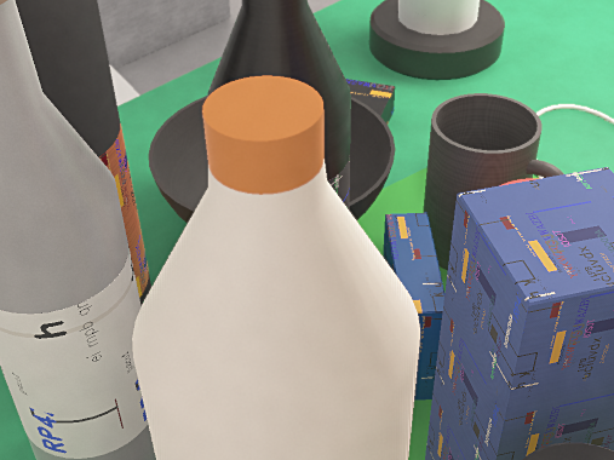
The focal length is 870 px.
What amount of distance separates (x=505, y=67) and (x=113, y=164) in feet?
1.585

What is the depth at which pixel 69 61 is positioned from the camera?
1.404ft

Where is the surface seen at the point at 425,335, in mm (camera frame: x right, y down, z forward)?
(68, 61, 496)

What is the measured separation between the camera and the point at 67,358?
0.409 metres

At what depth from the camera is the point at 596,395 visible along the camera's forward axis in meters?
0.357

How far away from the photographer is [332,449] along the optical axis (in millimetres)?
239

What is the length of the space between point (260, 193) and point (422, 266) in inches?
12.23

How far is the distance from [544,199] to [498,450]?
10.8 cm

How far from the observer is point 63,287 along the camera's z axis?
0.382 metres

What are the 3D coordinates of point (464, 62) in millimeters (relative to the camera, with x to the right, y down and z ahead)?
(147, -157, 813)

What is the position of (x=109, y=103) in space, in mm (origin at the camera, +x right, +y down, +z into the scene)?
(-107, -68, 469)

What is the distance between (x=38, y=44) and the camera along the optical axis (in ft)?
1.352

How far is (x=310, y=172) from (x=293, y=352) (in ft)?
0.158

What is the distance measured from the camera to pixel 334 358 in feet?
0.757

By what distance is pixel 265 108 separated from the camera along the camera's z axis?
21.4 cm

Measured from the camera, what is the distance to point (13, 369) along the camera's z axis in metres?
0.420
